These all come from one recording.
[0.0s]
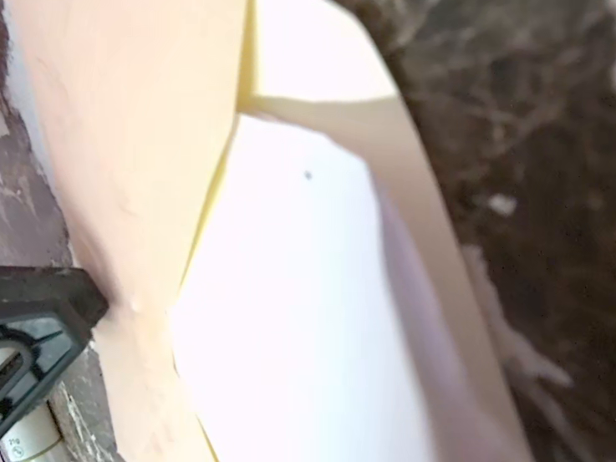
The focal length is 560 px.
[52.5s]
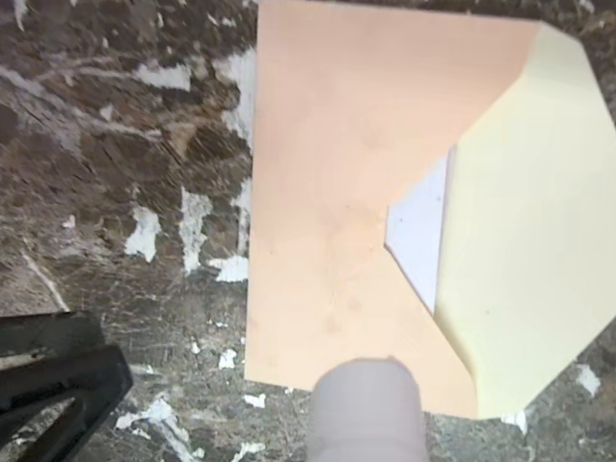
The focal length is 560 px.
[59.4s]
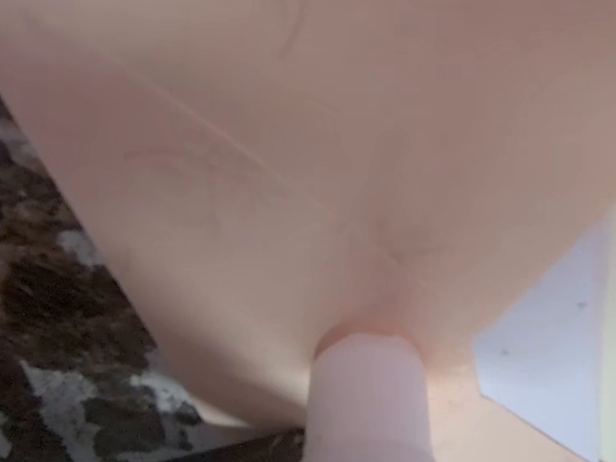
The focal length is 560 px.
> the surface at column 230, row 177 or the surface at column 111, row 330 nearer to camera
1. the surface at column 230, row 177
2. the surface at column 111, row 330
1
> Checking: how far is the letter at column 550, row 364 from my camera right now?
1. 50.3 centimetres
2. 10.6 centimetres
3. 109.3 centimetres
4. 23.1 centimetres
2
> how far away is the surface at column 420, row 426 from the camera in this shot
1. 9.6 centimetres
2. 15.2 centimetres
1
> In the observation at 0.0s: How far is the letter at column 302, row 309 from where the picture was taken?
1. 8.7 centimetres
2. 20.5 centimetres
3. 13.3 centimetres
1
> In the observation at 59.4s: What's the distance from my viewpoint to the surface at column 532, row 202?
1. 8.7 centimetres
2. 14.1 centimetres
1
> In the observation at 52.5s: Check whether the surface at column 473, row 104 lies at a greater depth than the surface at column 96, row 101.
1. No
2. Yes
1
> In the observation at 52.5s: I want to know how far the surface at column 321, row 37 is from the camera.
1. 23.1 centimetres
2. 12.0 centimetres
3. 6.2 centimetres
1
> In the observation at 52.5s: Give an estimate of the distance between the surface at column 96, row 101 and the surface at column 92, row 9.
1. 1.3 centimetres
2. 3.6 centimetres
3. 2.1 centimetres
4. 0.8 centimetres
2
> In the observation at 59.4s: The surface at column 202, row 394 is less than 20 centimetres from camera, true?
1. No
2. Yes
2
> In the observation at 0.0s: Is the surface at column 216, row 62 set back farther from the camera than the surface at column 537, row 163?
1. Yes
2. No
1
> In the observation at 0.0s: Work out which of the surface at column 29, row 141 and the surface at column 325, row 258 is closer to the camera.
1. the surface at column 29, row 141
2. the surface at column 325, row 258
2
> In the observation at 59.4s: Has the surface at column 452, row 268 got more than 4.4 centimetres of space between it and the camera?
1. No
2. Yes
2
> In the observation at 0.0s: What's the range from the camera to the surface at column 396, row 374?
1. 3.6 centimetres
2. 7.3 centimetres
2
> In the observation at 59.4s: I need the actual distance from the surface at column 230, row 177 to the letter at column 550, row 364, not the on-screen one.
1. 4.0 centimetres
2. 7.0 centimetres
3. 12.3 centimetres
2
